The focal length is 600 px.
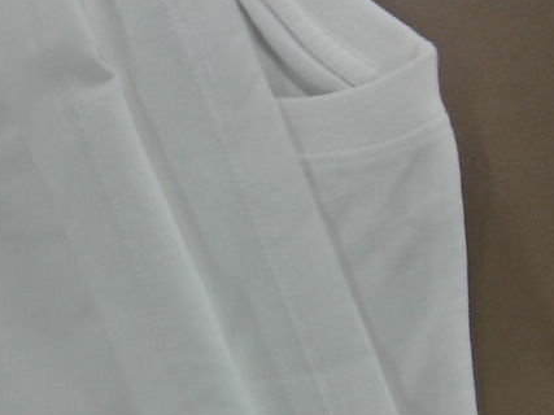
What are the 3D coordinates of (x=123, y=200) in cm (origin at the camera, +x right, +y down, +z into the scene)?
(-5.4, -0.2, 21.6)

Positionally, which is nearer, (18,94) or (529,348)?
(529,348)

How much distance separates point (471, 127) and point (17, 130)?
16.1 centimetres

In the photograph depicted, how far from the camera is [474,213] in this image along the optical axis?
8.00 inches

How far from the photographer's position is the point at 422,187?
0.671 feet

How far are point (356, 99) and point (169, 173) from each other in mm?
70

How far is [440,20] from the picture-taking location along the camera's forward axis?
0.210 metres

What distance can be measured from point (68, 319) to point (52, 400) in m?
0.029

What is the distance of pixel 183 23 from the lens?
218 millimetres

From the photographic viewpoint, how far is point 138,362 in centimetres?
21.1

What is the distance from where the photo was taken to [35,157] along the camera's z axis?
22.0 cm

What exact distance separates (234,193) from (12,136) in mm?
84

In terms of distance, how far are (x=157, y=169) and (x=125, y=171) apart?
0.012 m

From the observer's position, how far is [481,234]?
202 mm

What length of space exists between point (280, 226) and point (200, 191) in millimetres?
31

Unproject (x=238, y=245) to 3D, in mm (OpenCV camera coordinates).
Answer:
(-14, 13, 210)

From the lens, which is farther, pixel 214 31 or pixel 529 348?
pixel 214 31

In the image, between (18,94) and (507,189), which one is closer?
(507,189)

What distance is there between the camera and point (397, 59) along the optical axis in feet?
0.683

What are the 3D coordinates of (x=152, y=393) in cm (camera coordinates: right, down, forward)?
(-4.3, 6.5, 20.9)

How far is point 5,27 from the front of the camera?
8.91 inches
